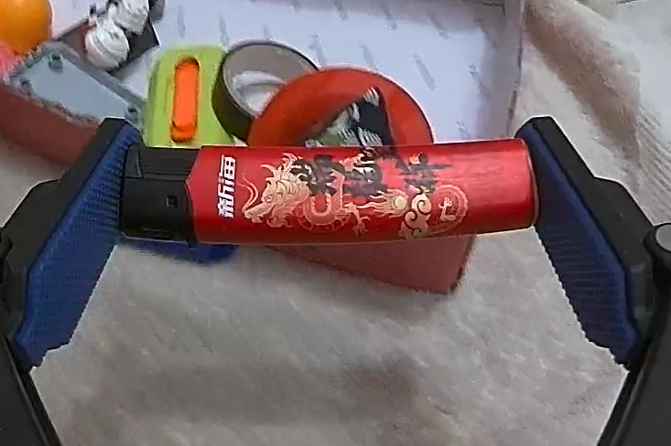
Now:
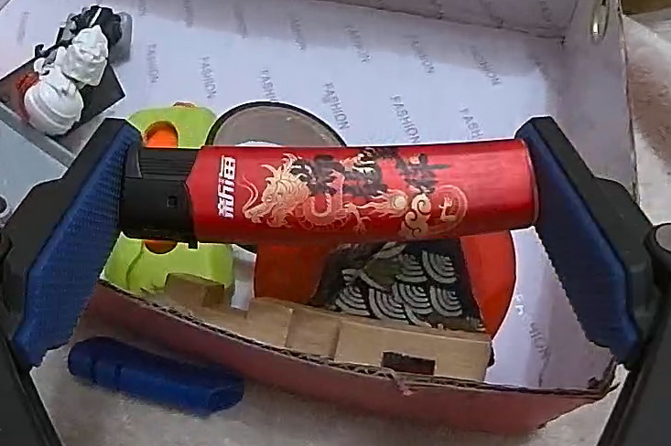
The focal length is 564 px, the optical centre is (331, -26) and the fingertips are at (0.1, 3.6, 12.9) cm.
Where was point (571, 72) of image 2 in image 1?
[504, 31]
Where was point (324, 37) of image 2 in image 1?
[314, 2]
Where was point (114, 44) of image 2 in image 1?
[153, 4]
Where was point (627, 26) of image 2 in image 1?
out of view
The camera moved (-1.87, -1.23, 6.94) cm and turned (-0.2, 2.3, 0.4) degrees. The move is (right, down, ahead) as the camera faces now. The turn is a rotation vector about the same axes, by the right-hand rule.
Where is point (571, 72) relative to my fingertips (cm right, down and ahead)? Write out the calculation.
Match in image 1: (504, 31)
Lens distortion: too large to triangulate
Depth by eye ≈ 20.7 cm
Right of the camera ≈ 9.5 cm
Down from the camera ≈ 3.9 cm
From the fingertips = (right, down, depth) - fingertips = (9.5, 3.9, 20.7) - (0.1, 3.6, 12.9) = (9.4, 0.3, 7.8) cm
Between the fingers? no
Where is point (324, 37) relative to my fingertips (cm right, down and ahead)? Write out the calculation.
Match in image 1: (314, 2)
Lens distortion: small
With the camera's turn undone = (314, 2) rotated by (0.2, -2.3, -0.4) degrees = (291, 0)
Disparity in y = 0 - 37 = -37 px
Pixels from centre = 0 - (-26) = 26 px
Depth = (focal length × move down - pixels from centre × move ahead) / disparity = (564 × (-1.23) - 26 × 6.94) / (-37) = (-693.72 - 180.44) / (-37) = -874.16 / (-37) = 23.6 cm
Right of the camera = (x - centre x) × depth / focal length = (324 - 331) × 23.6 / 564 = -0.3 cm
Down from the camera = (y - centre y) × depth / focal length = (37 - (-26)) × 23.6 / 564 = 2.6 cm
From the fingertips = (right, down, depth) - fingertips = (-0.3, 2.6, 23.6) - (0.1, 3.6, 12.9) = (-0.4, -1.0, 10.7) cm
Between the fingers? no
